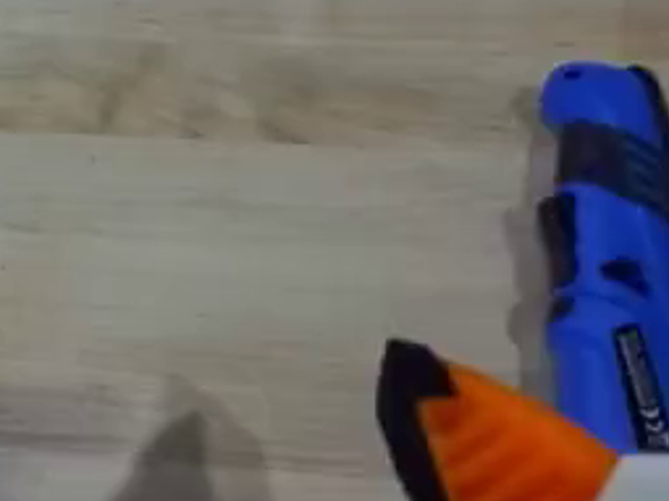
distance from camera to point (282, 216):
40.0 cm.
the screwdriver @ (617, 258) to point (145, 61) straight line:
20.8 cm.
depth to the screwdriver @ (617, 258):
36.3 cm.
